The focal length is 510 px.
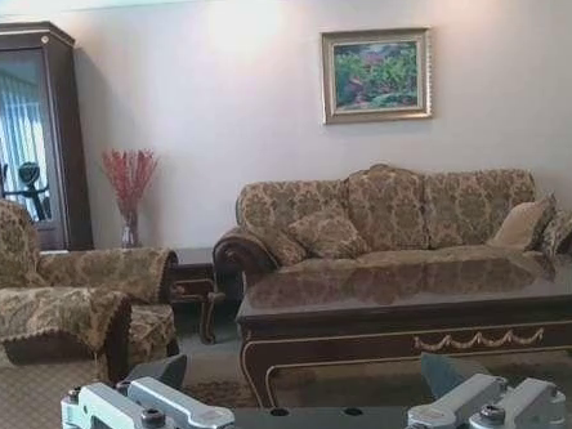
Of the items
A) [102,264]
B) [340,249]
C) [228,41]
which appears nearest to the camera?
[102,264]

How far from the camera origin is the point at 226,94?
3782mm

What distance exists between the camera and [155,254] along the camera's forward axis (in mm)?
2427

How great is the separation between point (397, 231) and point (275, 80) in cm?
140.7

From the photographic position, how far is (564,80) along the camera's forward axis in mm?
3797

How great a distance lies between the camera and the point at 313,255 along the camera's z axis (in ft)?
10.660

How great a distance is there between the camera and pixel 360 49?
3.755 meters

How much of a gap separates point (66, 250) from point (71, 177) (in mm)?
515

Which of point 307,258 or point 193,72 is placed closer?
point 307,258

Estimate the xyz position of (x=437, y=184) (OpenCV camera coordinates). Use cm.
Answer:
(104.8, -20.0, 354.7)

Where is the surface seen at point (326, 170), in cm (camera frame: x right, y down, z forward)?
(30.4, -31.9, 381.8)

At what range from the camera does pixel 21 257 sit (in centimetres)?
215.3

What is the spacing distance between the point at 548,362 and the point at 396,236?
1317mm

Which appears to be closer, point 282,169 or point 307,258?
point 307,258

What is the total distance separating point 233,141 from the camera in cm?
379.9

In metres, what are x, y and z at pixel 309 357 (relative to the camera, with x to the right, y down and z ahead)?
(0.085, 0.505, 1.763)

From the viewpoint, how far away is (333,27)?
3.765 metres

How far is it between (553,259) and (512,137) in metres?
1.581

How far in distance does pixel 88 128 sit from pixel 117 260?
5.813 ft

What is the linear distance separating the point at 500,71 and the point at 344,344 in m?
2.864

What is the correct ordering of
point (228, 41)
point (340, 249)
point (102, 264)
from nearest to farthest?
point (102, 264) < point (340, 249) < point (228, 41)

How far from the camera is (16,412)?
155.7 centimetres

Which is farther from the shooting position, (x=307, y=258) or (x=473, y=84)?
(x=473, y=84)
